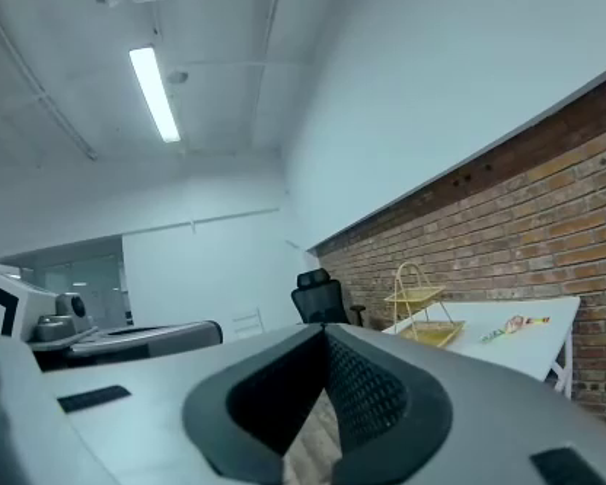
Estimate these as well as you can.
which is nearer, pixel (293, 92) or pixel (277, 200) Pixel (293, 92).
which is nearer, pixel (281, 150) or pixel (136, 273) Pixel (136, 273).
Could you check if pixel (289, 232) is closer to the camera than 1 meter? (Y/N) N.
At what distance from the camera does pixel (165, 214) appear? 2.72 meters.
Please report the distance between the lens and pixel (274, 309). 2.92 meters.
